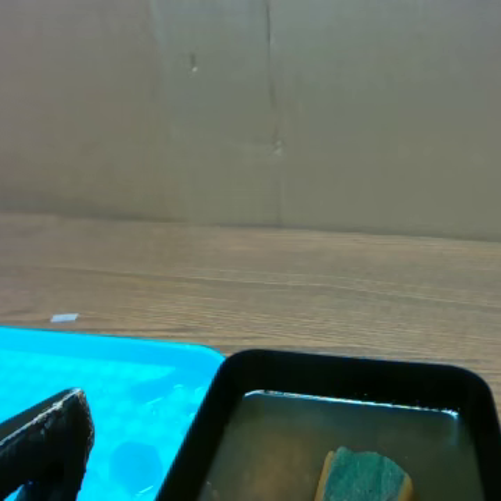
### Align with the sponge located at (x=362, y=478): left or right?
right

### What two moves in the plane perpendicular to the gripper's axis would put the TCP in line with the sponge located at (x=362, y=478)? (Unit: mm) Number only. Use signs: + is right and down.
(32, 152)

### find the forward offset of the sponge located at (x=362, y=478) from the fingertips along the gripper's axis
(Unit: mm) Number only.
106

